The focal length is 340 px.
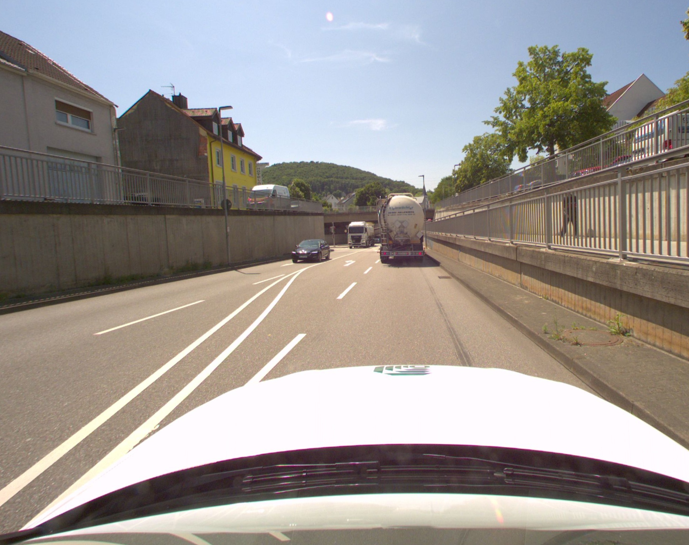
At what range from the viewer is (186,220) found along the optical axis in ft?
54.5

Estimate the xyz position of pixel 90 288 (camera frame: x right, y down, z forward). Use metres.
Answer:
(-7.49, 0.39, 11.85)

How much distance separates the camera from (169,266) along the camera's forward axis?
15.6 m

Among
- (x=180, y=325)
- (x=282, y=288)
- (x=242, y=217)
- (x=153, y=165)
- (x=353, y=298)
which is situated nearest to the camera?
(x=180, y=325)

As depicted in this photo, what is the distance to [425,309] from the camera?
7.17 m

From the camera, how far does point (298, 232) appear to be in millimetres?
32975

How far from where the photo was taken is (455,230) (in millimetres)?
18760

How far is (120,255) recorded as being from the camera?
13.2 meters

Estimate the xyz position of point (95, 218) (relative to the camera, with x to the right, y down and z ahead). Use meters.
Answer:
(-7.70, -1.76, 12.16)

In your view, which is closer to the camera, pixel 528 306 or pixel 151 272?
pixel 528 306

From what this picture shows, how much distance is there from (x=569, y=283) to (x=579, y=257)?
0.77 metres

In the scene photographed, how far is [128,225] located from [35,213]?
3.13 meters

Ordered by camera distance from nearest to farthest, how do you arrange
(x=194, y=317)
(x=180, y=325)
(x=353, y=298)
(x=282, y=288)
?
1. (x=180, y=325)
2. (x=194, y=317)
3. (x=353, y=298)
4. (x=282, y=288)

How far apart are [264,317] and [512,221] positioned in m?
6.62

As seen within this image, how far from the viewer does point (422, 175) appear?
36655mm

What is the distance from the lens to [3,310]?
28.6 feet

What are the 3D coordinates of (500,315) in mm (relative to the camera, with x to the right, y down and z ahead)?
(2987, 814, 6290)

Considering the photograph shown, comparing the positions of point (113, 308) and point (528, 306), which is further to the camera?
point (113, 308)

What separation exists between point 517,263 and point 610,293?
3.97 meters

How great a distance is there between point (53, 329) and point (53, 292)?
190 inches

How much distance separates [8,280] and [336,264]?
13124 millimetres

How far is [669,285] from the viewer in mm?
3214

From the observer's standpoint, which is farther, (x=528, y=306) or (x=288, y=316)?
(x=288, y=316)
